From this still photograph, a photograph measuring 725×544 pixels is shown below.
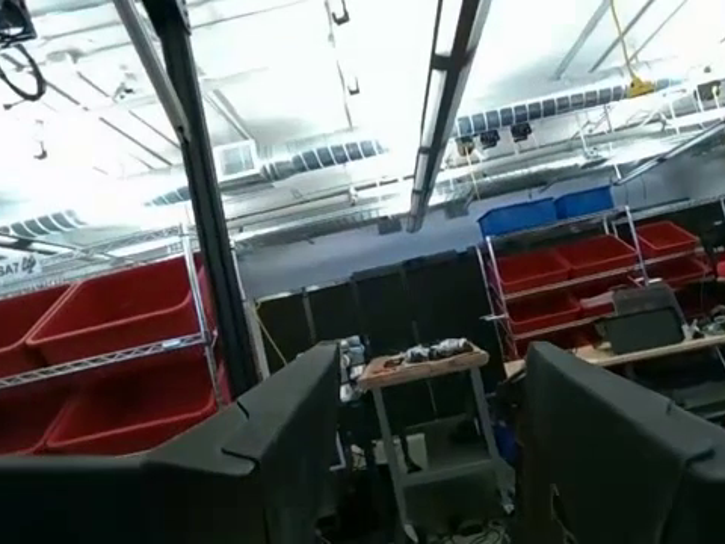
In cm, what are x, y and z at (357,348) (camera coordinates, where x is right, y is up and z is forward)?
(-3.4, -56.0, 359.0)

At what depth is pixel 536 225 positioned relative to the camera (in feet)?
11.72

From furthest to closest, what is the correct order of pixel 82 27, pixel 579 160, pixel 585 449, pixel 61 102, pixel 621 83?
pixel 579 160 → pixel 621 83 → pixel 61 102 → pixel 82 27 → pixel 585 449

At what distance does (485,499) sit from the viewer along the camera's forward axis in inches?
109.85

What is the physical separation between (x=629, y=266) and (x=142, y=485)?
412.0cm

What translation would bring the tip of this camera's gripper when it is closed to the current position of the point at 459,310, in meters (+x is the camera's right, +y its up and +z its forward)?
(0.835, -0.316, 4.108)

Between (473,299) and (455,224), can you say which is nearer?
(473,299)

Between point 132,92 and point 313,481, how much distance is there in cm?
379.3

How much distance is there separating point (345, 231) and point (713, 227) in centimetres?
335.6

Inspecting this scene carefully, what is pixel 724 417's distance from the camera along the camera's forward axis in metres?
2.17

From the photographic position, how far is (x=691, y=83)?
403.2 cm

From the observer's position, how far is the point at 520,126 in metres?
4.66

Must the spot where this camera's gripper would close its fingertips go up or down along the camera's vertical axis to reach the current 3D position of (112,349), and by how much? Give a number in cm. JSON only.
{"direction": "down", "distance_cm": 23.6}

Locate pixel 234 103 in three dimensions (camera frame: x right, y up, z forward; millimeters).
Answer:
(-935, 1239, 3635)

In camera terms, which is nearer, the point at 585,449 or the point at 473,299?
the point at 585,449

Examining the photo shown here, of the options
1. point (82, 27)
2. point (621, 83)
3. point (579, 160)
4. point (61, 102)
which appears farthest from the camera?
point (579, 160)

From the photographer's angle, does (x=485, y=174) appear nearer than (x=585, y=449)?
No

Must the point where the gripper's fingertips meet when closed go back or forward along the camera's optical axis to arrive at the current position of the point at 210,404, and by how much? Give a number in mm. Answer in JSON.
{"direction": "forward", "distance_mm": 1507}

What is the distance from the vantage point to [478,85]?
13.220 ft

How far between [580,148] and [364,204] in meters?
2.21

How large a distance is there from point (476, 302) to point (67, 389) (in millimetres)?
3175

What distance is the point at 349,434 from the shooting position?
9.174 ft

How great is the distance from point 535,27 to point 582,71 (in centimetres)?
94.0

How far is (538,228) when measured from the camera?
357.8 centimetres

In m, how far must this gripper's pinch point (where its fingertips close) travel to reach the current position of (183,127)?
0.72

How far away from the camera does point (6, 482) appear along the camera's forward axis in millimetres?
36

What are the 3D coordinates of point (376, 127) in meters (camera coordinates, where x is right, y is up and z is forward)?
(0.125, 1.214, 4.118)
